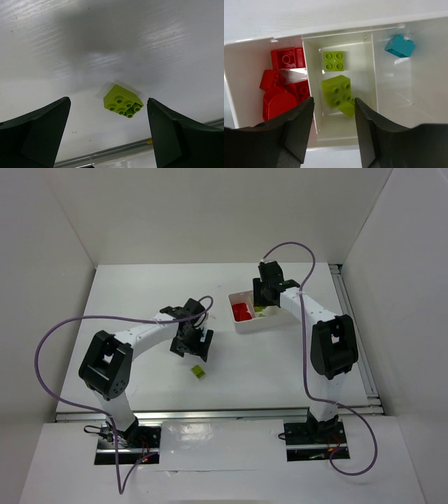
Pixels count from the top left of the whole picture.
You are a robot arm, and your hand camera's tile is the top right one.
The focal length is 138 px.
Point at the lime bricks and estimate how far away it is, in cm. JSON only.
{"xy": [336, 91], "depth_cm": 20.5}
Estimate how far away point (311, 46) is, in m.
0.204
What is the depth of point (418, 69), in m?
0.218
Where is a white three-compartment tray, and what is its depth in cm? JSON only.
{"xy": [329, 33], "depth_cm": 15.2}
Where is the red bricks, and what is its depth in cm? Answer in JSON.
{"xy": [282, 83], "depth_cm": 22.3}
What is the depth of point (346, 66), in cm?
23.6
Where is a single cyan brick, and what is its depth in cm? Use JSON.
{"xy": [400, 46], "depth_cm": 19.9}
